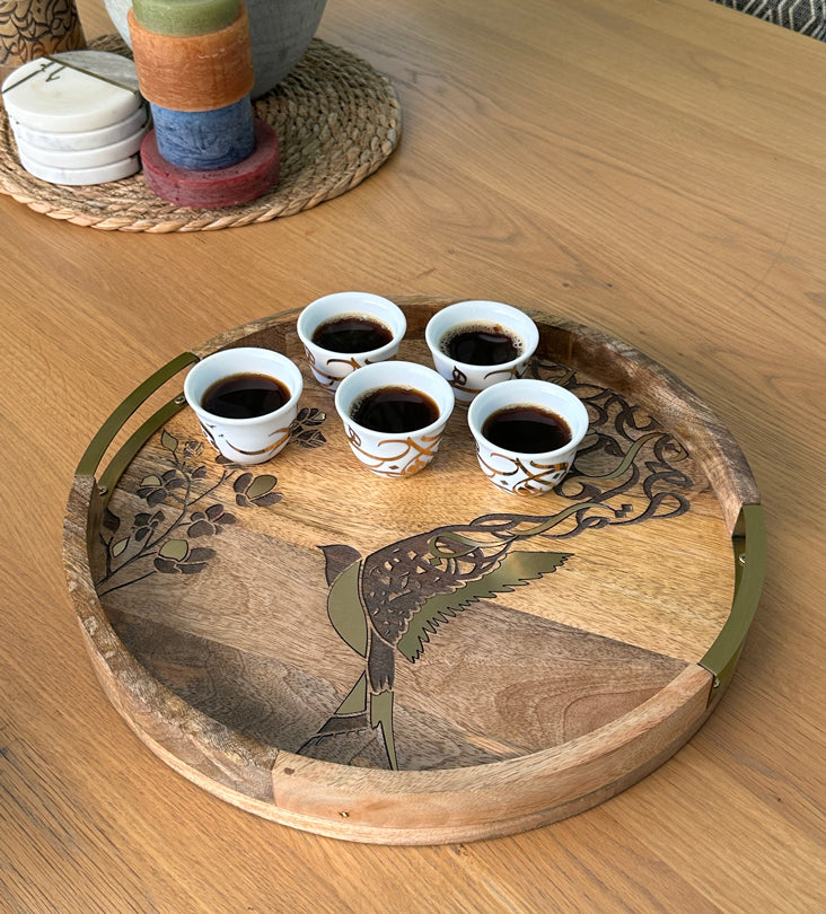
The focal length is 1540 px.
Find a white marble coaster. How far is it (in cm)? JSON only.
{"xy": [82, 135], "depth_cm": 115.6}
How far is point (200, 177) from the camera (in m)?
1.140
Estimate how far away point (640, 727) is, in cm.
76.9
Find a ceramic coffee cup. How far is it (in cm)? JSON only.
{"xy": [527, 433], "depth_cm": 90.0}
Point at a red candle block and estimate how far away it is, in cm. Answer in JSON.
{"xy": [216, 179], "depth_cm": 114.0}
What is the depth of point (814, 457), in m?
0.971
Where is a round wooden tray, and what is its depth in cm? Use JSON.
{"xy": [420, 601], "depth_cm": 84.4}
